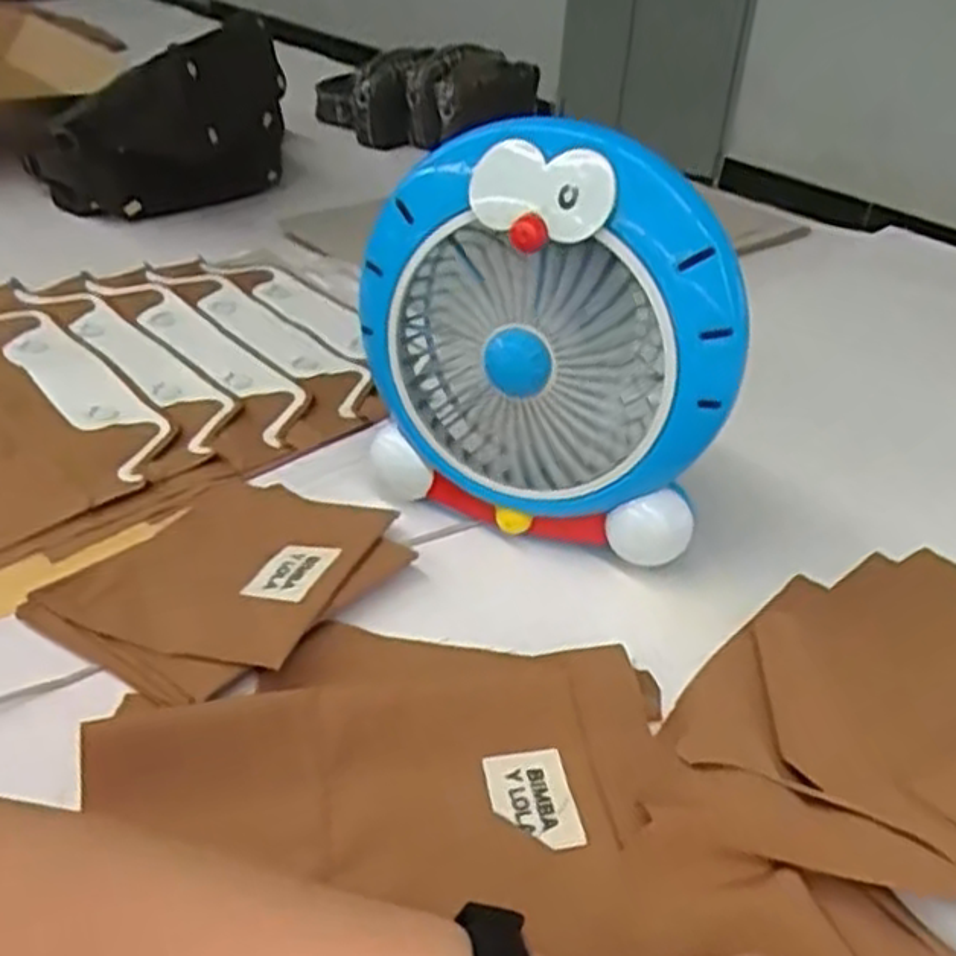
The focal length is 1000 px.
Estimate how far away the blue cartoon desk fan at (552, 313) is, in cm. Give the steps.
Edge pixels: (555, 116), (552, 540)
Physical span ≈ 28.0 cm
Apparent span = sqrt((555 - 552)^2 + (540 - 116)^2) = 424 px
Distance from the camera = focal length * physical span / apparent span = 1000 * 28.0 / 424 = 66.0 cm
